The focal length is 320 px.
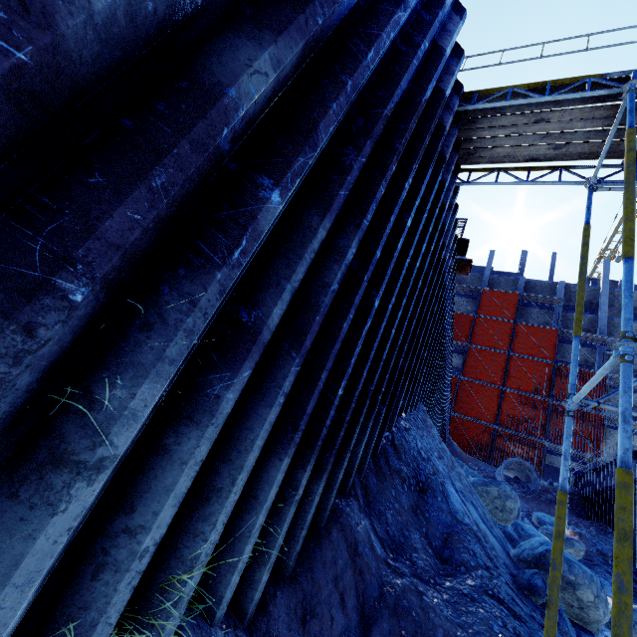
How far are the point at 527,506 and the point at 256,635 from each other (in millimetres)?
20180

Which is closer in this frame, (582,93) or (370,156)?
(370,156)

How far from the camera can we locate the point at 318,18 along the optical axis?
1.82m

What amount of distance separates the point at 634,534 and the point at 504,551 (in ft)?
43.7

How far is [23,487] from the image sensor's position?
3.59ft

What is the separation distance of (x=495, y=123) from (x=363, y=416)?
5.67m

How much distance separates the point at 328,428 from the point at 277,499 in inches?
35.8

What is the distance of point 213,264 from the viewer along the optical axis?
1.54 meters

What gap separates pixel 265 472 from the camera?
2395 mm

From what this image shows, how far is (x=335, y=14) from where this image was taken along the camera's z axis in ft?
6.75

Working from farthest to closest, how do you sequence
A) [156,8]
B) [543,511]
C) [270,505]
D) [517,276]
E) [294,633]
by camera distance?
[517,276]
[543,511]
[294,633]
[270,505]
[156,8]

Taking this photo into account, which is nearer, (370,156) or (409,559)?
(370,156)

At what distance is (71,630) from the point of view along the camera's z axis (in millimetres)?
1304

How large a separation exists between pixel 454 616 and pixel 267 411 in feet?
10.7

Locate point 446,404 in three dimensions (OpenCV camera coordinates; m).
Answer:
(6.28, 4.23, 15.65)

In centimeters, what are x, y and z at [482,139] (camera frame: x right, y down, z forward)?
(310, -339, 604)

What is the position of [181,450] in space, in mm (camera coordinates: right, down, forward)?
(-692, 666, 1609)

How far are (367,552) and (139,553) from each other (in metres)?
2.96

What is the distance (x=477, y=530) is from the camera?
194 inches

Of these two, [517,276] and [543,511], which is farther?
[517,276]

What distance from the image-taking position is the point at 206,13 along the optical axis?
139 centimetres

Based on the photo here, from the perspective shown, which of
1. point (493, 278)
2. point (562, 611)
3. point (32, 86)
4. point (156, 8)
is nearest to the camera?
point (32, 86)

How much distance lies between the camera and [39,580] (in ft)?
3.65
